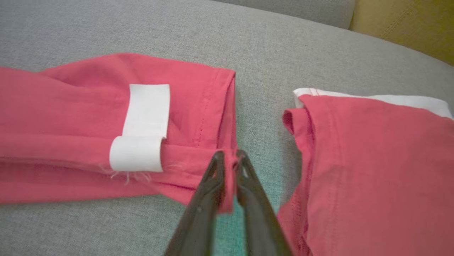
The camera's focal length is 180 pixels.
(1) Estimate where the white label is relative to the camera in 3D, returning x, y, z in mm with axes x right, y down, z forward.
Solution: (-51, -9, 108)
